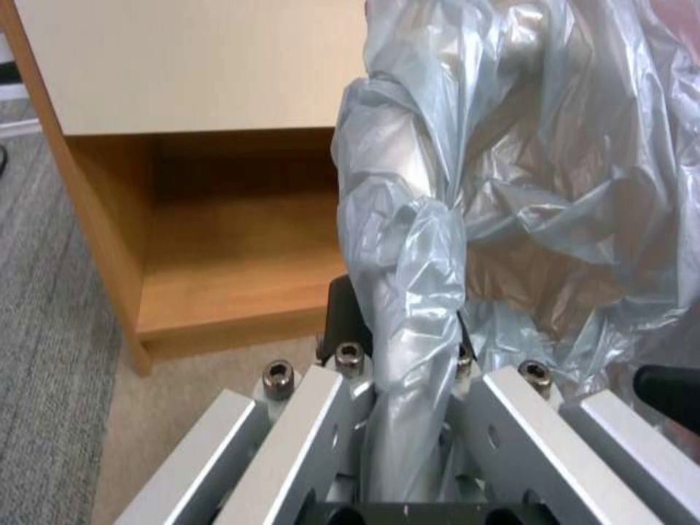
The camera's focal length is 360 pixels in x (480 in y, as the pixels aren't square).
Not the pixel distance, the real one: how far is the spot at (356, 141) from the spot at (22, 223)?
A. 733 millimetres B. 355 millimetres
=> A
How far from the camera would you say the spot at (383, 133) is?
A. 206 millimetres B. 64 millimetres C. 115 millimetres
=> C
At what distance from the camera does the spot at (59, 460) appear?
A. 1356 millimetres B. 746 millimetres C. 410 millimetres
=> C
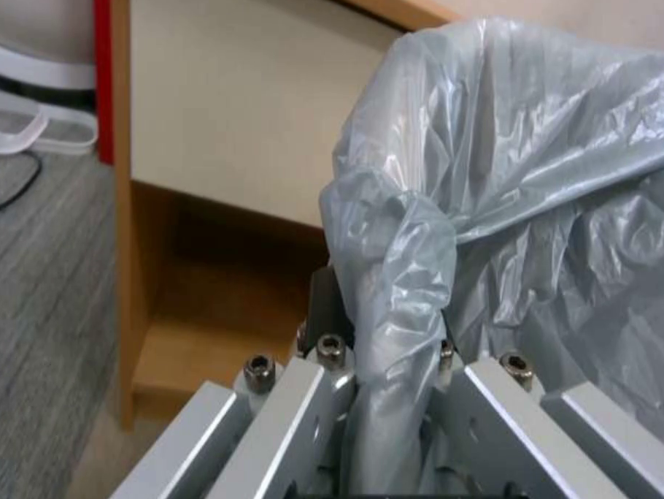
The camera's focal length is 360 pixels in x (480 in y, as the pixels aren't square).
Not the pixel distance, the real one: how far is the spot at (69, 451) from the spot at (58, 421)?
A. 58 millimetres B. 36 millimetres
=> B
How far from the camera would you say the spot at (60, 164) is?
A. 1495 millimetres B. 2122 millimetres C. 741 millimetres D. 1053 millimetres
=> C
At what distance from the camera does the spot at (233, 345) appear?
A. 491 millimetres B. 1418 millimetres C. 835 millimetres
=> A
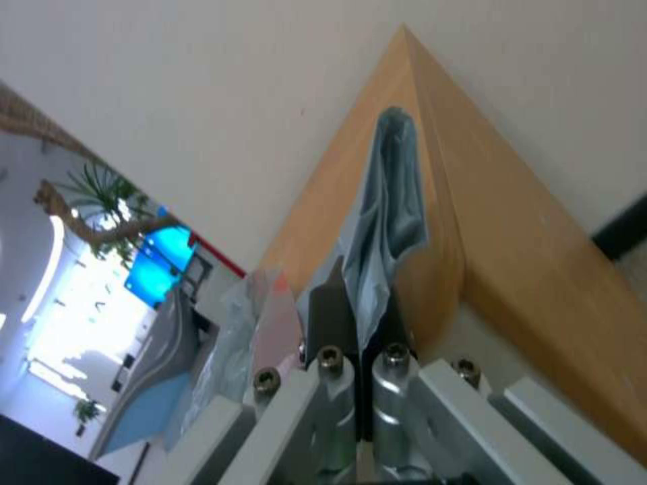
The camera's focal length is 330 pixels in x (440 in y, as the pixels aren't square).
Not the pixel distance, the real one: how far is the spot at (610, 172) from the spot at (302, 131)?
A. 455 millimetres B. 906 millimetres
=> A
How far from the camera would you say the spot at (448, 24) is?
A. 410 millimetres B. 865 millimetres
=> A
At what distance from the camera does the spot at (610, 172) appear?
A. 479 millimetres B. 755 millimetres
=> A
